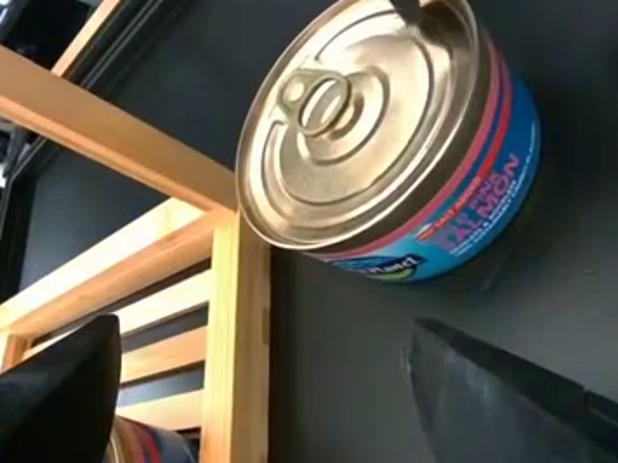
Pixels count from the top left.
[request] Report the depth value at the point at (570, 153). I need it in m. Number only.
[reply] 0.163
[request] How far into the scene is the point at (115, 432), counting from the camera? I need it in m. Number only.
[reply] 0.189
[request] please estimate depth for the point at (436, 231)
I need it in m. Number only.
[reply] 0.154
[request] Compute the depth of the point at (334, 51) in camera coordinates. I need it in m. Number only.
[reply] 0.184
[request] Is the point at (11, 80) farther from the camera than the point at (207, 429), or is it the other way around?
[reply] point at (207, 429)
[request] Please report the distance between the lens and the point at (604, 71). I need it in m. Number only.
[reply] 0.164
